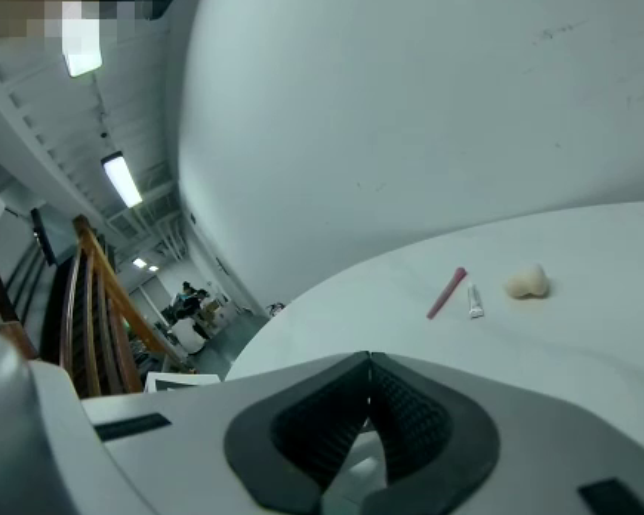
the point at (308, 119) depth (from camera) = 65.5 cm
the point at (547, 363) camera distance = 14.0 cm
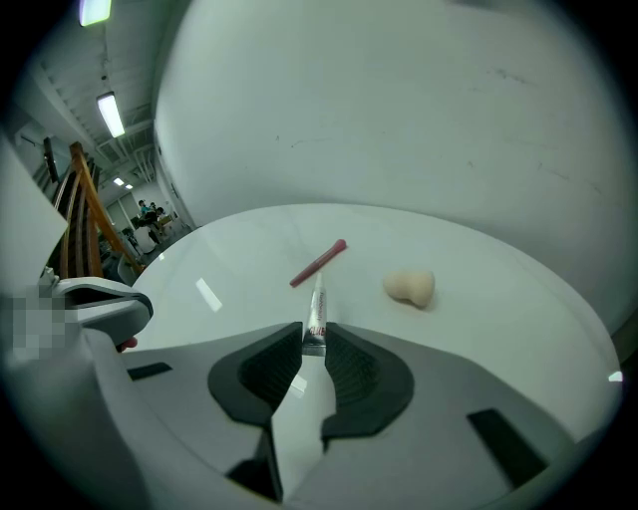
the point at (396, 206) depth (from camera) = 34.0 cm
the point at (295, 316) camera distance = 17.3 cm
